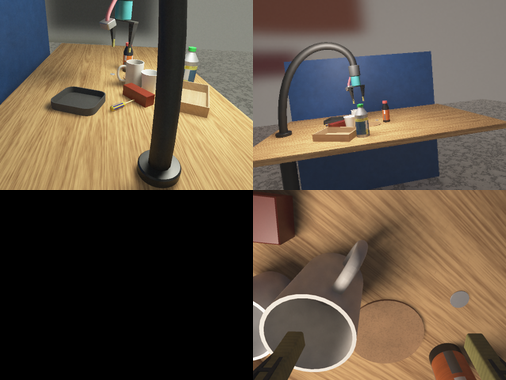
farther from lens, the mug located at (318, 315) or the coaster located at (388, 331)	coaster
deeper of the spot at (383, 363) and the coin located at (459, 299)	spot at (383, 363)
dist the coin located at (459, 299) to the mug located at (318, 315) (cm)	17
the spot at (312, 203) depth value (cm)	21
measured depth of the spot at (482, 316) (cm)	27
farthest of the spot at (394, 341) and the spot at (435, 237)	spot at (394, 341)
